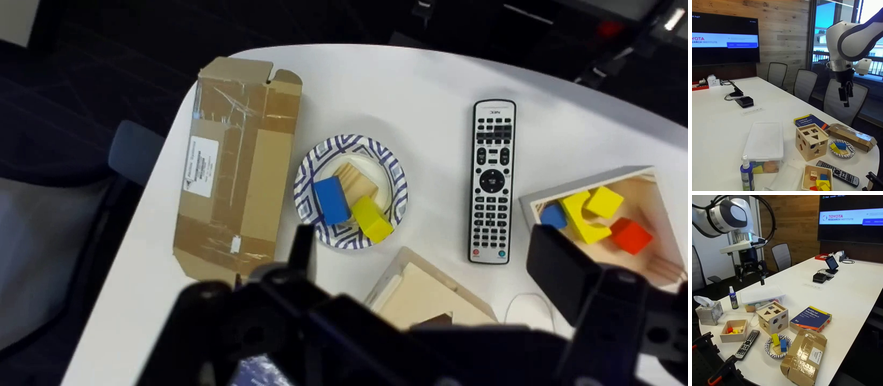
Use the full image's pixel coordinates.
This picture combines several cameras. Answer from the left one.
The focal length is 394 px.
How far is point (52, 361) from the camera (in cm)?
157.3
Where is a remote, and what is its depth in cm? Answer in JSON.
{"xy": [491, 182], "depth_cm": 49.0}
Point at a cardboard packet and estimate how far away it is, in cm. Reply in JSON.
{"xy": [237, 177], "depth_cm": 49.3}
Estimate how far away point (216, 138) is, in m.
0.503
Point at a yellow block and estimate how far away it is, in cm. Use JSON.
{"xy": [372, 219], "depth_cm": 48.3}
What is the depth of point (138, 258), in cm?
61.9
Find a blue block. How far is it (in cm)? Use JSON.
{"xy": [333, 201], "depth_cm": 50.7}
